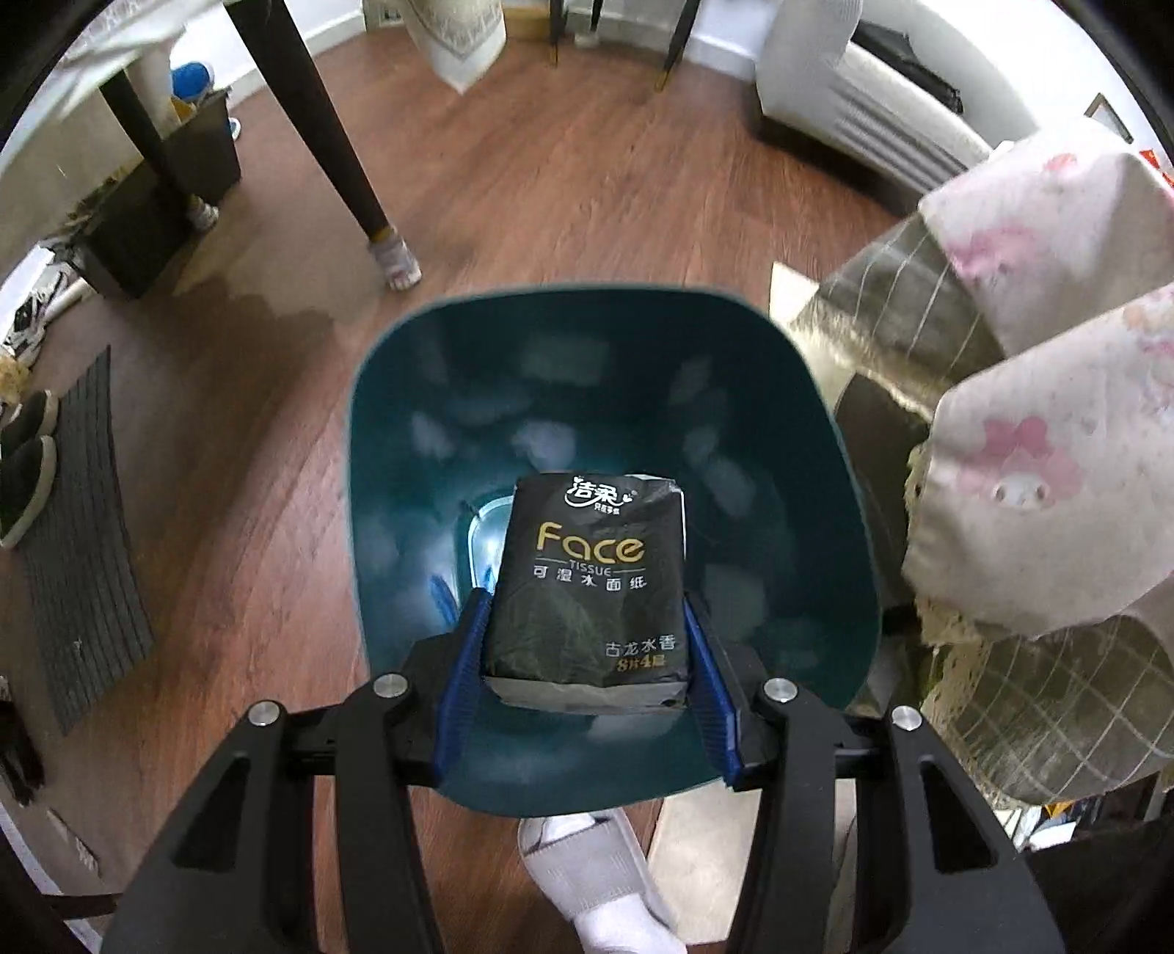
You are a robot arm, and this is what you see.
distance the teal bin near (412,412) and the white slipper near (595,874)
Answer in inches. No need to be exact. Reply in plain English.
It comes to 16 inches.
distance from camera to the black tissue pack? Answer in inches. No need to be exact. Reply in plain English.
About 5 inches from the camera.
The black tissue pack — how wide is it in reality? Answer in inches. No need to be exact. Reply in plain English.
Just about 2 inches.
